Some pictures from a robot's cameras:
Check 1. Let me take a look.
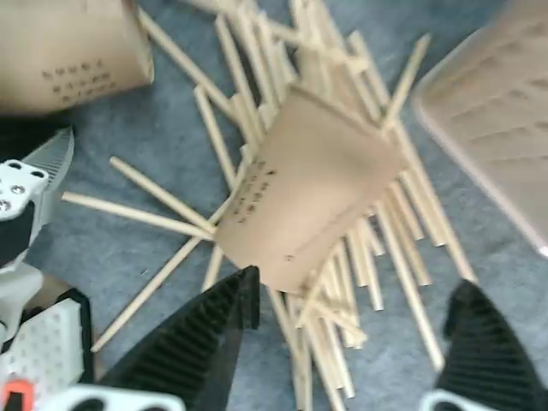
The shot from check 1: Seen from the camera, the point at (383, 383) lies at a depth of 9.7in.
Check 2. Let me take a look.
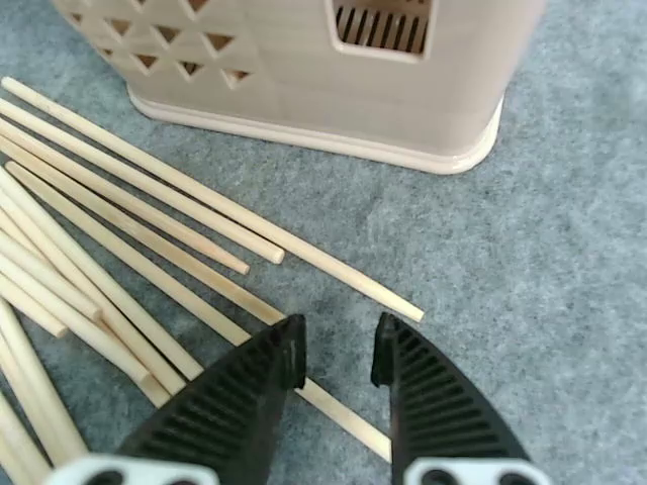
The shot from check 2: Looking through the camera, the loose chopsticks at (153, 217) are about 6.5in away.
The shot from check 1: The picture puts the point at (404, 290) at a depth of 9.6in.
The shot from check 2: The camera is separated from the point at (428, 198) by 6.3in.
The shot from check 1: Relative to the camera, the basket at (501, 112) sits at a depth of 6.3in.
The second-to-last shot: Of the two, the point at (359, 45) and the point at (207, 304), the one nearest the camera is the point at (207, 304).
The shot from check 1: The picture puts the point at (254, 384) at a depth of 9.9in.
